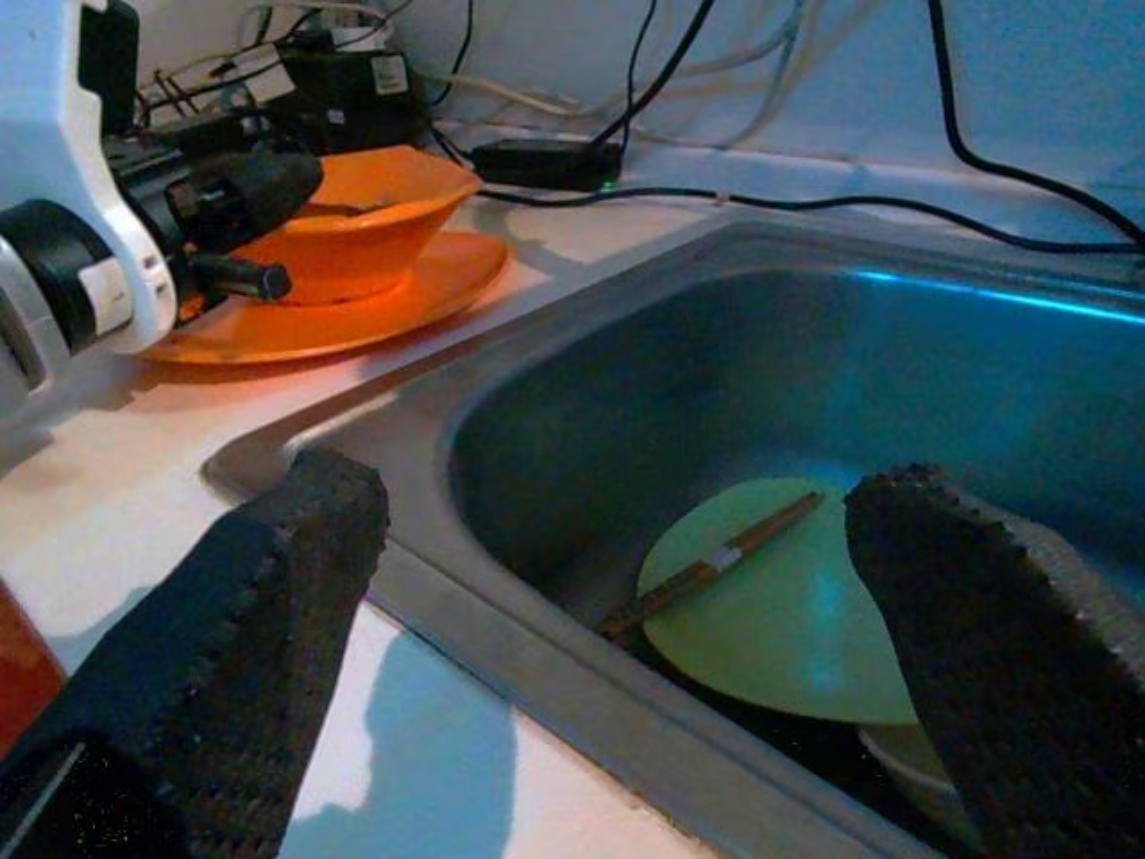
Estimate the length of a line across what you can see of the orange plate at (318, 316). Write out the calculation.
True size: about 19.1 cm
Edge pixels: (170, 363), (508, 256)
Size in the image = sqrt((508 - 170)^2 + (363 - 256)^2) = 355 px
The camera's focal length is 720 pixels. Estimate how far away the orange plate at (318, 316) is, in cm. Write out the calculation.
Depth = focal length * true size / size in the image = 720 * 19.1 / 355 = 38.7 cm
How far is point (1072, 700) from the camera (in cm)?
6.5
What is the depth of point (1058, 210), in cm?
44.2
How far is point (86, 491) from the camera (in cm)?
27.0
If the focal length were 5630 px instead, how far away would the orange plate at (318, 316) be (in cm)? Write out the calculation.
Depth = focal length * true size / size in the image = 5630 * 19.1 / 355 = 302.9 cm
